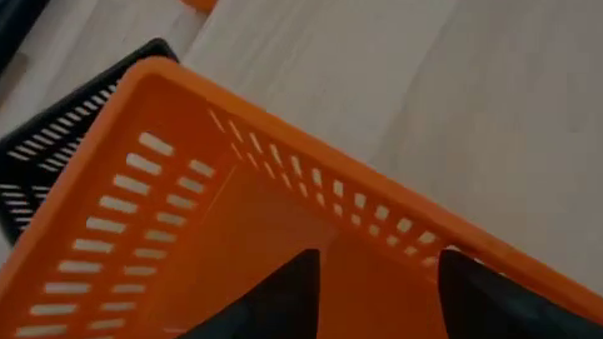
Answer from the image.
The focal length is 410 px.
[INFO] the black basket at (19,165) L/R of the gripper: left
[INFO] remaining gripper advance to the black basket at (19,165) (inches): 7.2
